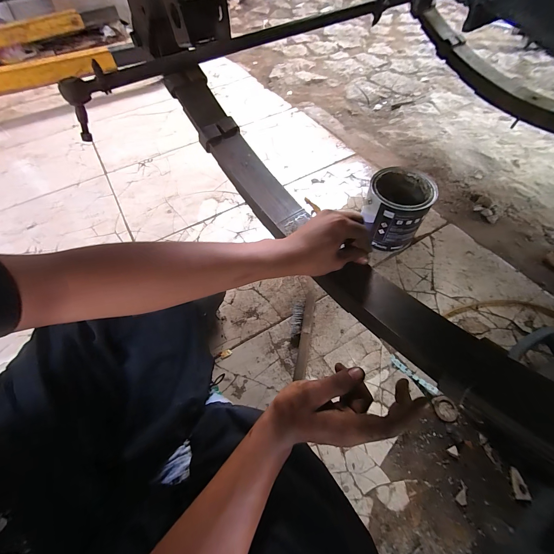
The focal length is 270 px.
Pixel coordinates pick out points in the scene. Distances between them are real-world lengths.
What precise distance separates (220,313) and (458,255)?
0.603 meters

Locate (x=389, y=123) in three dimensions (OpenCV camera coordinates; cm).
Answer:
(41.2, -55.8, 97.4)

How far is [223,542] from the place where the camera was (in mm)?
249

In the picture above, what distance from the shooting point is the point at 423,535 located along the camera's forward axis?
1.365 feet

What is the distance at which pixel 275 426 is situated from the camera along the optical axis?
0.296 meters

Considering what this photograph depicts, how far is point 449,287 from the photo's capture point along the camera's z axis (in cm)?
62.3

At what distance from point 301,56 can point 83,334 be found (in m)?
1.490

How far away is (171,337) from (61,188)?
2.543 ft

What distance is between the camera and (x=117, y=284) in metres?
0.289

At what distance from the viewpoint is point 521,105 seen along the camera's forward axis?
2.044 ft

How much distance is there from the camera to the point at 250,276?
336 mm

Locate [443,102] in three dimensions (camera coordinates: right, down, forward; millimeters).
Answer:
(628, -660, 1008)

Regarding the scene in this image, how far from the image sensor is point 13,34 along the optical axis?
3.804ft

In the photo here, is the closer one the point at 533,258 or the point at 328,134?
the point at 533,258

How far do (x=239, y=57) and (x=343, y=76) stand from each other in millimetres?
549

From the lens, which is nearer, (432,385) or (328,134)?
(432,385)

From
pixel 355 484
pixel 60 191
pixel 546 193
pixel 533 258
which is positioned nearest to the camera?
pixel 355 484

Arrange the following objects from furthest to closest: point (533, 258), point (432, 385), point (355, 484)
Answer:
1. point (533, 258)
2. point (432, 385)
3. point (355, 484)

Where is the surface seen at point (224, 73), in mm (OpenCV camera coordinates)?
(-242, -946, 1243)

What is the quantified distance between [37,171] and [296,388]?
1126 mm

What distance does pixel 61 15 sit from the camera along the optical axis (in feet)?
4.021

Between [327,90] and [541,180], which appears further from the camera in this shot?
[327,90]

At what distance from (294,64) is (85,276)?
4.519 ft
